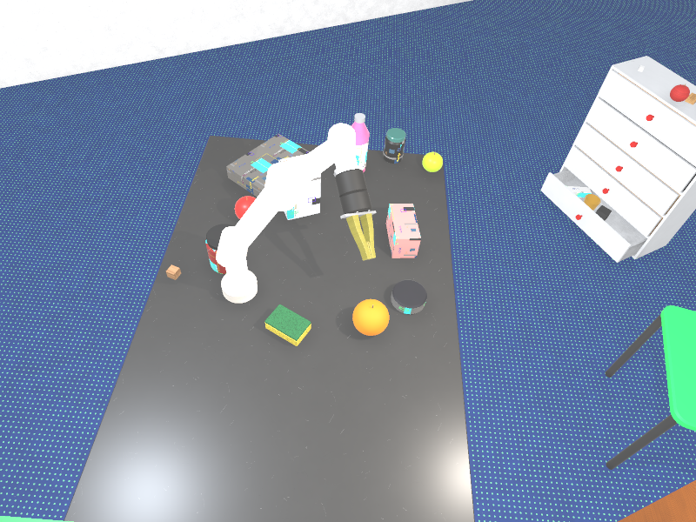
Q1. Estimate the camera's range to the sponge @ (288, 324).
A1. About 117cm.

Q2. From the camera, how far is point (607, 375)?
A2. About 207cm.

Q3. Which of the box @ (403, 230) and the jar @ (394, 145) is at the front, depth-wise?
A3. The box.

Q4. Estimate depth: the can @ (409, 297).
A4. About 124cm.

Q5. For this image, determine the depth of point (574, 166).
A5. About 262cm.

